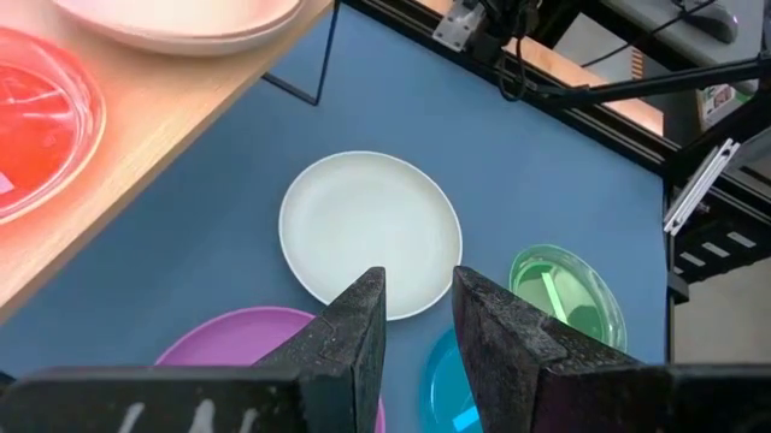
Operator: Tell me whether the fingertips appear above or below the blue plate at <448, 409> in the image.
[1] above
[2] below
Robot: 1
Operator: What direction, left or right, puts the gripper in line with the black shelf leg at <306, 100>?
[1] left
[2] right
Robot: 1
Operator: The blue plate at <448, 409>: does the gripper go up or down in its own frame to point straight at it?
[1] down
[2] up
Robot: 1
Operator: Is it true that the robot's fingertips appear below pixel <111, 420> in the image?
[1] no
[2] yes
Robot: 1
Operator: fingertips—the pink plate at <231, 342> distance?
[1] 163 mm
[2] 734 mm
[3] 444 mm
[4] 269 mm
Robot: 4
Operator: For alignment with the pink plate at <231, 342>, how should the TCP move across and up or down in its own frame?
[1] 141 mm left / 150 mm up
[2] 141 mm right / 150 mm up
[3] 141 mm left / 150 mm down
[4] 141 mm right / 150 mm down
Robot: 3
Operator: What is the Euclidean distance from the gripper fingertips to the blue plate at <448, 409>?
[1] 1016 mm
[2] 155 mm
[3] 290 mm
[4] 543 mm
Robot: 3
